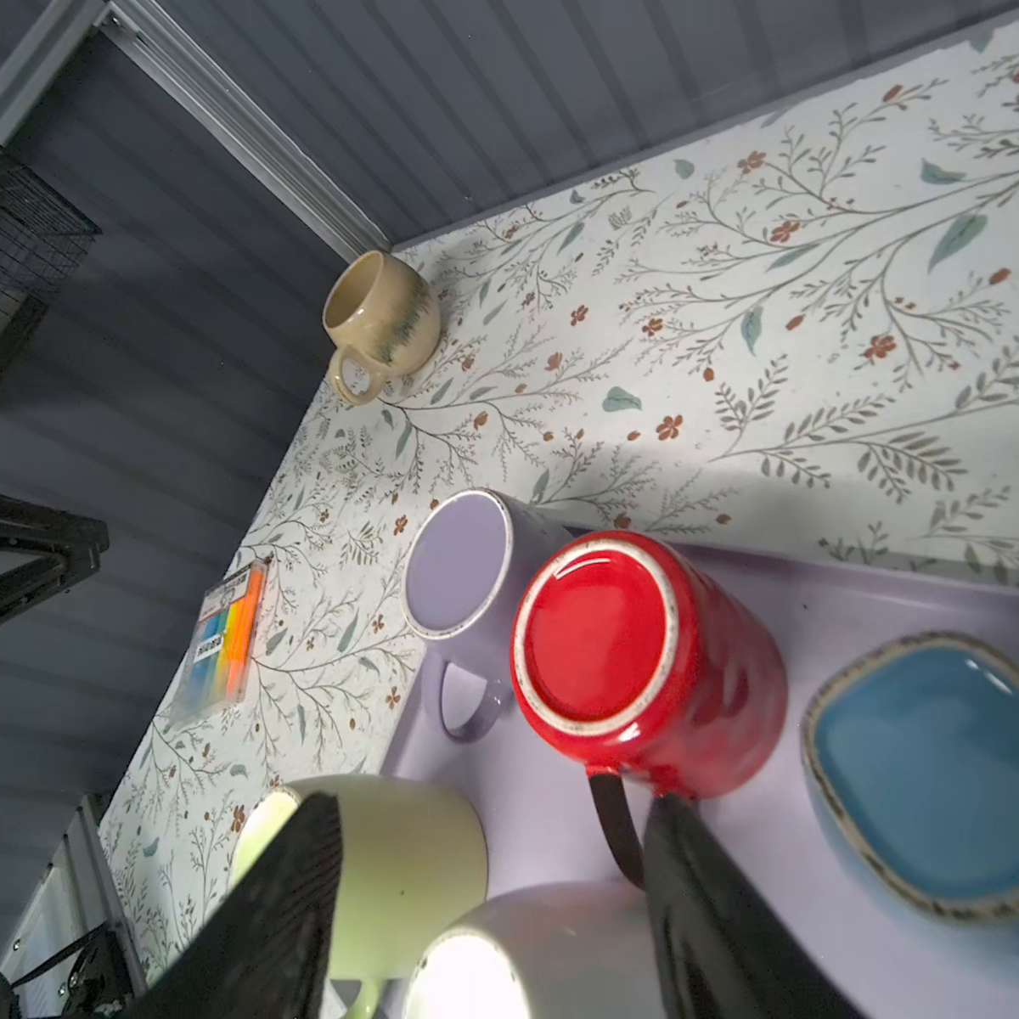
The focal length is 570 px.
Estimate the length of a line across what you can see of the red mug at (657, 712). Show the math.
Real span ~ 11.0 cm
Edges: (531, 583), (732, 789)
Span in pixels = sqrt((732 - 531)**2 + (789 - 583)**2) = 288 px
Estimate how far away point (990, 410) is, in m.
0.236
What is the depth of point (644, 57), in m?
0.444
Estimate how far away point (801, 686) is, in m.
0.235
